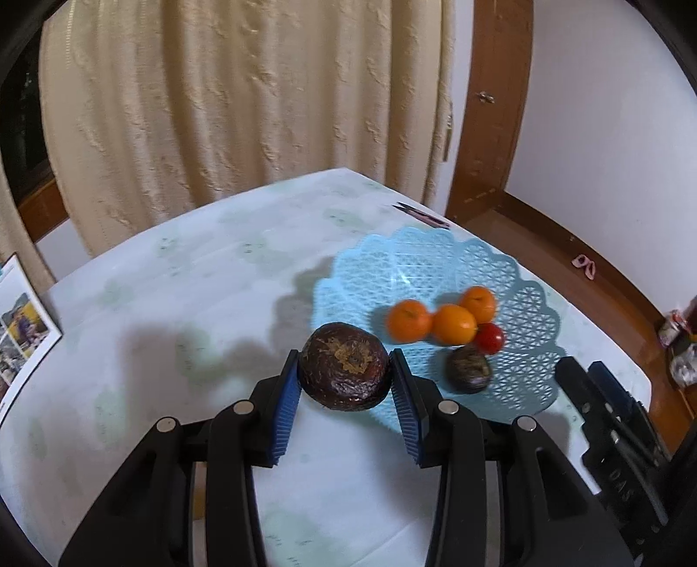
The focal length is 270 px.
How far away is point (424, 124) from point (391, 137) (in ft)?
0.42

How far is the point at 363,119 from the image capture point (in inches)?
27.32

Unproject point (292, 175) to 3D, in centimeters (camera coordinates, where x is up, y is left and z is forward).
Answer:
(32.1, 15.1, 70.7)

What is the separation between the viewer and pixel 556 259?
1642mm

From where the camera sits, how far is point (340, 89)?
567 mm

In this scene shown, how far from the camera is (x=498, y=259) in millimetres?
245

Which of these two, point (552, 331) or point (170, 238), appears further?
point (170, 238)

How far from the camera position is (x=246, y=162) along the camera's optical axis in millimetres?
597

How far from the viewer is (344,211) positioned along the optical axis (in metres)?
0.40

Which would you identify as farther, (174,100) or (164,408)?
(174,100)

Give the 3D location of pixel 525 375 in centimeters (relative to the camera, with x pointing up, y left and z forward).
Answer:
(-7.2, -14.9, 17.8)

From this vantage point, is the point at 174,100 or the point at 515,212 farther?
the point at 515,212

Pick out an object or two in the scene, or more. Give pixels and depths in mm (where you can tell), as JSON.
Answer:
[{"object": "dark brown round fruit", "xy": [344, 366], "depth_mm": 102}, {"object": "table", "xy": [196, 314], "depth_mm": 252}, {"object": "red tomato", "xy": [489, 338], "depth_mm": 208}, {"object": "printed sheet", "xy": [21, 322]}, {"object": "light blue lattice basket", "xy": [435, 261], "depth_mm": 273}, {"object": "small dark clip", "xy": [420, 214], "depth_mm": 397}]

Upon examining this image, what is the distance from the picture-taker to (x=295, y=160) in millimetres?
716

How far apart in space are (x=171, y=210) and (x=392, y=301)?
1.746ft

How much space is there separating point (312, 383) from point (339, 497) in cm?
11.2

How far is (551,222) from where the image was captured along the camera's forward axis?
1742 millimetres

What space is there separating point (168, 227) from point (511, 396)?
478mm
